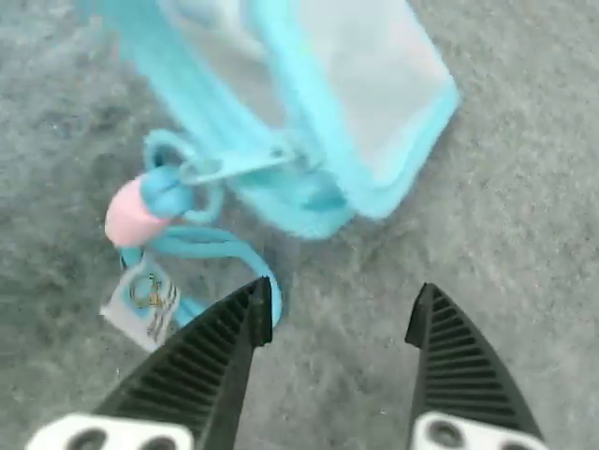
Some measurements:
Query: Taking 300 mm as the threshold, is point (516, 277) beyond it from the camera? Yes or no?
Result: no
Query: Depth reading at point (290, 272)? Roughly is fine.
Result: about 204 mm
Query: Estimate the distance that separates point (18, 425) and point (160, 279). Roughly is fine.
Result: about 75 mm
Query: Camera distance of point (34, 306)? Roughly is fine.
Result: about 174 mm
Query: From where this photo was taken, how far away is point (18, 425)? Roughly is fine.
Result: about 162 mm
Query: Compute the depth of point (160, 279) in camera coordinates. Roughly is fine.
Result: about 188 mm
